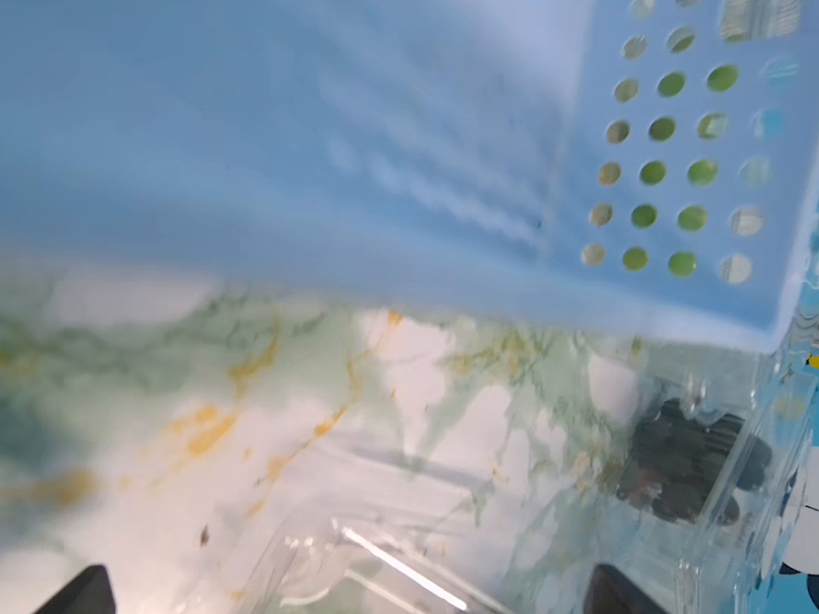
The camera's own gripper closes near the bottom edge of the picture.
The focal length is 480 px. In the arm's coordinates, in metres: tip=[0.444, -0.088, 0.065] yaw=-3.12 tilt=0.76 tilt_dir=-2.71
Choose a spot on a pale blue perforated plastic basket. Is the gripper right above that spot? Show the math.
Pale blue perforated plastic basket: at (304, 100)
Where the gripper would land: (222, 488)
Error right in the picture: about 0.026 m
Error up in the picture: about 0.096 m
Picture right, in the arm's axes = (cos(yaw), sin(yaw)) = (cos(-3.12), sin(-3.12)) = (-1.000, -0.022)
Picture up, in the arm's axes = (-sin(yaw), cos(yaw)) = (0.022, -1.000)
Move = error right * picture right + error up * picture up = 0.026 * (-1.000, -0.022) + 0.096 * (0.022, -1.000) = (-0.024, -0.097) m
Target = tip + move = (0.444, -0.088) + (-0.024, -0.097) = (0.420, -0.185) m
Length of the move = sqrt((-0.024)^2 + (-0.097)^2) = 0.100 m
Lined up (within 0.02 m)? 0.100 >= 0.02, so no
